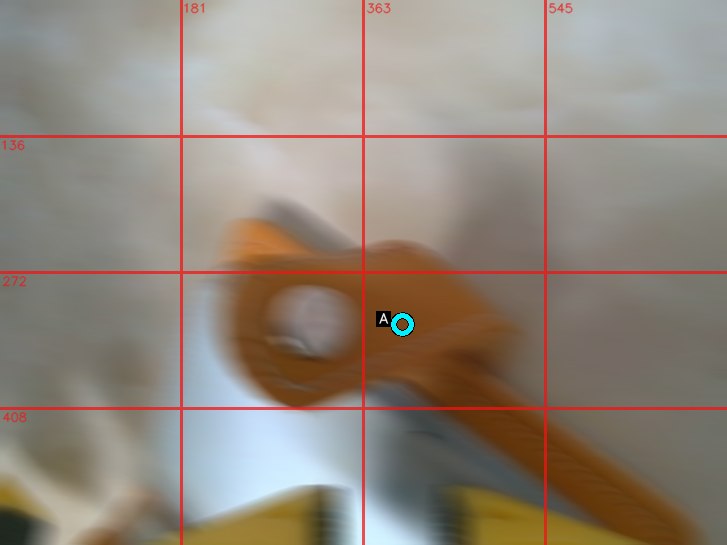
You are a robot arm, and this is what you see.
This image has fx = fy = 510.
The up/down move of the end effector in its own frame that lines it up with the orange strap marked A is four centimetres up.
